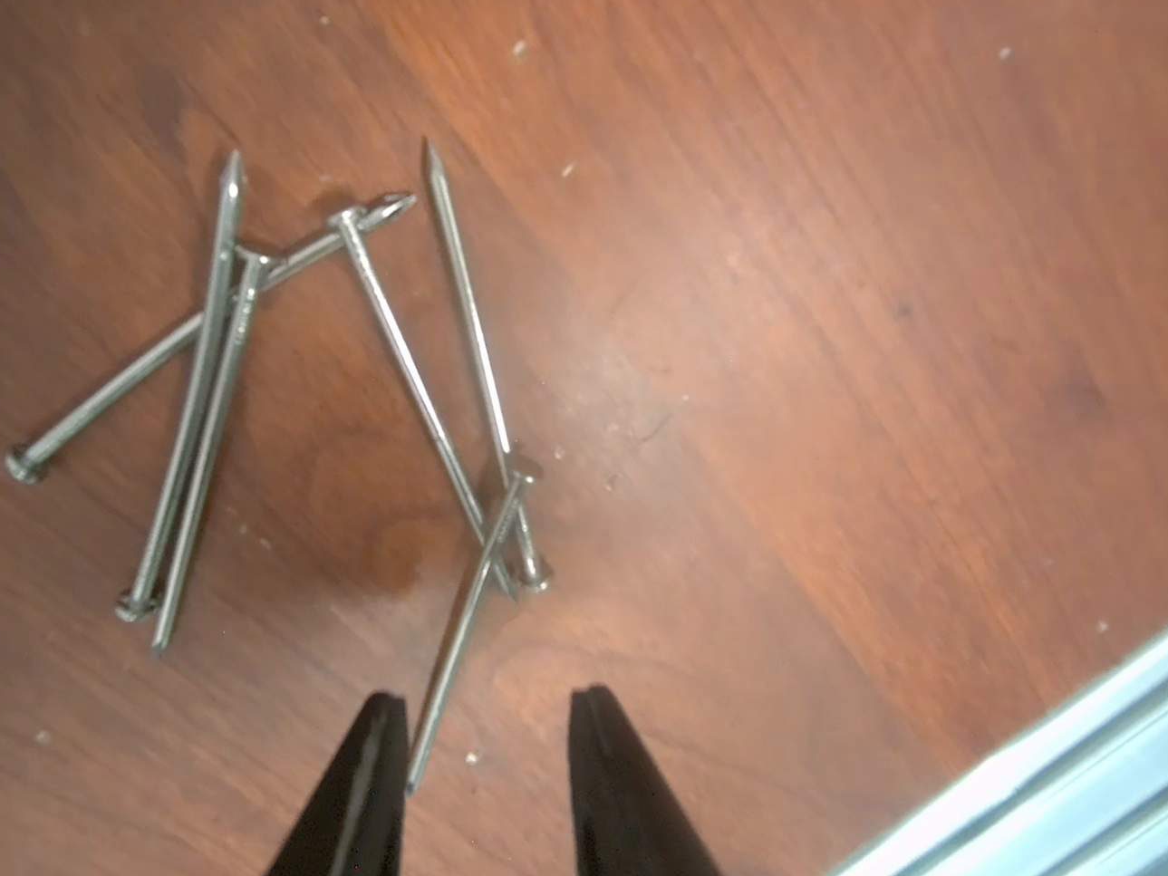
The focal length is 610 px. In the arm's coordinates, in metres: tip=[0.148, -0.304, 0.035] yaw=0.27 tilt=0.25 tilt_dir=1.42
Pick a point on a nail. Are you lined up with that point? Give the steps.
Nail: at (27, 458)
Where the gripper would land: (487, 604)
Gap right in the picture: about -0.076 m
Gap up in the picture: about 0.032 m
Picture right, in the arm's axes = (cos(yaw), sin(yaw)) = (cos(0.27), sin(0.27)) = (0.964, 0.267)
Picture up, in the arm's axes = (-sin(yaw), cos(yaw)) = (-0.267, 0.964)
Move = gap right * picture right + gap up * picture up = -0.076 * (0.964, 0.267) + 0.032 * (-0.267, 0.964) = (-0.082, 0.011) m
New position = tip + move = (0.148, -0.304) + (-0.082, 0.011) = (0.066, -0.293) m
Distance to move = sqrt((-0.082)^2 + 0.011^2) = 0.083 m
Lined up (within 0.02 m)? 0.083 >= 0.02, so no
